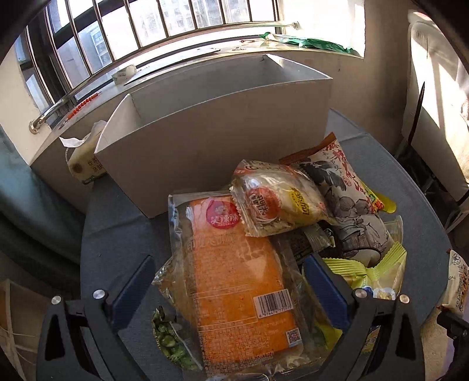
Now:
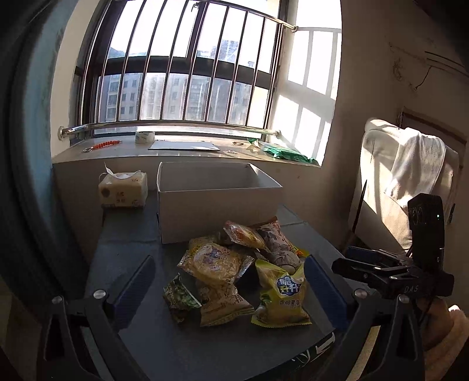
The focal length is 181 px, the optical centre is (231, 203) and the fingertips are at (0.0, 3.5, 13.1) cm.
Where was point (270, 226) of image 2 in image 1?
[329, 157]
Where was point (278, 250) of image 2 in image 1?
[352, 216]
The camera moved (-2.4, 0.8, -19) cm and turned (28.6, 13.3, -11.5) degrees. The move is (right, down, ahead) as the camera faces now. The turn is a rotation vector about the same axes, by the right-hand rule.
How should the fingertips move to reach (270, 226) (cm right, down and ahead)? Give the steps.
In image 1: (329, 157)
Lens distortion: too large to triangulate
Estimated depth ≈ 37.3 cm
Right of the camera ≈ 8.4 cm
Down from the camera ≈ 5.1 cm
From the fingertips = (right, down, depth) − fingertips = (8.4, 5.1, 37.3) − (0.0, 3.5, 13.1) = (8.4, 1.6, 24.2) cm
Is that point where the fingertips would close? no
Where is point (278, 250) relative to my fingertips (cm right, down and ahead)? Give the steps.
In image 1: (352, 216)
Lens distortion: large, but it mostly cancels out here
Without the rotation = (352, 216) rotated by (-28.6, -13.3, 11.5) degrees = (301, 334)
Parallax in y = 334 − 250 = 84 px
Pixels from centre = 334 − 203 = 131 px
Depth = (focal length × move down − pixels from centre × move ahead) ÷ parallax = (181 × 0.8 − 131 × (-19)) ÷ 84 = (144.8 − (-2489)) ÷ 84 = 2633.8 ÷ 84 = 31.4 cm
Right of the camera ≈ 8.7 cm
Down from the camera ≈ 8.7 cm
From the fingertips = (right, down, depth) − fingertips = (8.7, 8.7, 31.4) − (0.0, 3.5, 13.1) = (8.7, 5.2, 18.3) cm
Is that point where the fingertips would close? no
